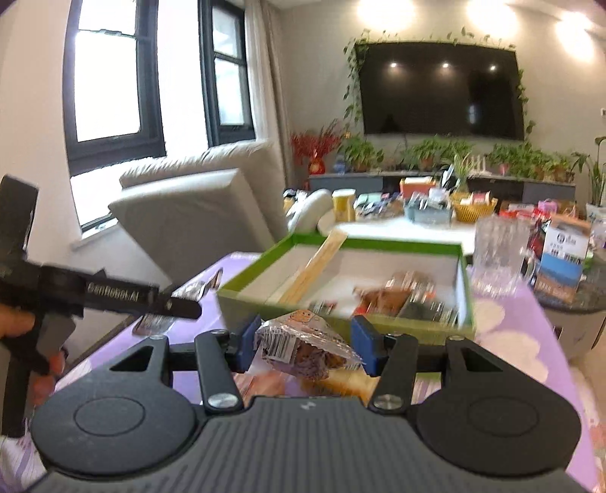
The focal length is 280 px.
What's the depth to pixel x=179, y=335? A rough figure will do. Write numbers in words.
thirty-four centimetres
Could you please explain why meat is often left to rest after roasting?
Resting lets the juices settle back through the meat, so less is lost when it is carved.
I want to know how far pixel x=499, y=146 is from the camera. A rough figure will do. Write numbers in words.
one hundred ninety-nine centimetres
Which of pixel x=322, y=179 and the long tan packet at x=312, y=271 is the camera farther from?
pixel x=322, y=179
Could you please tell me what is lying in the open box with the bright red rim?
The box's rim is green, not red.
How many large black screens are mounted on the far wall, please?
There is one large black screen on the far wall.
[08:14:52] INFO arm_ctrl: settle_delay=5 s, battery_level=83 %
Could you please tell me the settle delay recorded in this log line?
The settle delay recorded is 5 s.
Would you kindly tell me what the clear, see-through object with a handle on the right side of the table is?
A clear mug or pitcher.
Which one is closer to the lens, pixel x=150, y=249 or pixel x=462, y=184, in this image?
pixel x=150, y=249
